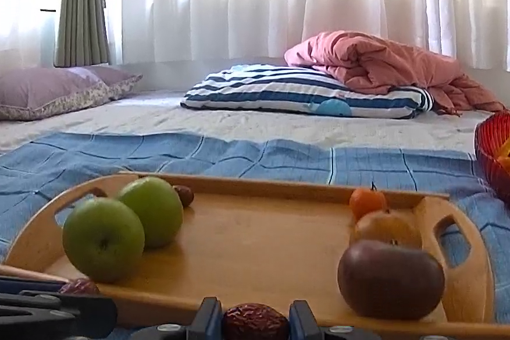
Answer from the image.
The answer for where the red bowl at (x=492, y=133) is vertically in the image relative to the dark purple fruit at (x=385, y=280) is up.
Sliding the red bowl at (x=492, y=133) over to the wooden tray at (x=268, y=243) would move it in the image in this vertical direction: down.
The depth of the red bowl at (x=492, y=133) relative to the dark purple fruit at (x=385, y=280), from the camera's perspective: farther.
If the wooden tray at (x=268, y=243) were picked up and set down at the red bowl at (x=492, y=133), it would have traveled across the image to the right.
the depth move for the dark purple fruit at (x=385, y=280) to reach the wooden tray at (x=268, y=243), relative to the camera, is farther
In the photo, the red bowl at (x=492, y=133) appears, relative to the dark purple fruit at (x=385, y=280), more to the right.
